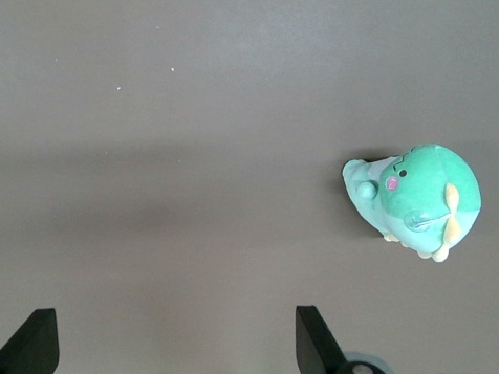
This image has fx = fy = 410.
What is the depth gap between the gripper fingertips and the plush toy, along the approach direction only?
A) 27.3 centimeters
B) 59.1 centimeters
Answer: A
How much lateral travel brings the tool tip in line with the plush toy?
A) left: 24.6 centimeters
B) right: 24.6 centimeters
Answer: B
